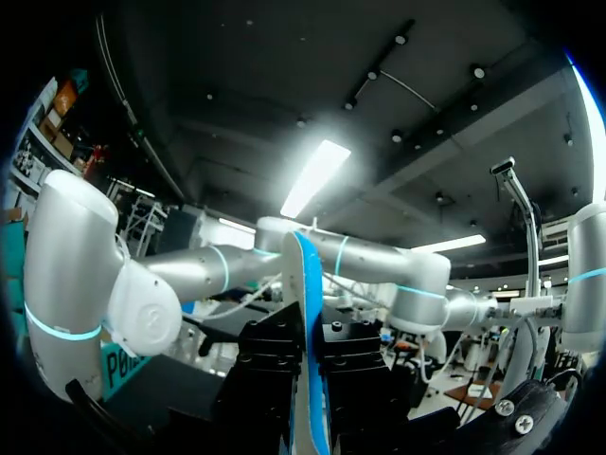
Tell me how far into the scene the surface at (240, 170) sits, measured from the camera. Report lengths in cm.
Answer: 299
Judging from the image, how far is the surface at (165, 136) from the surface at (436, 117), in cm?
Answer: 363
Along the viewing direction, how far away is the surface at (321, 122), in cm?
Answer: 190
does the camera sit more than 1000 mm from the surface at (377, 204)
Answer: Yes
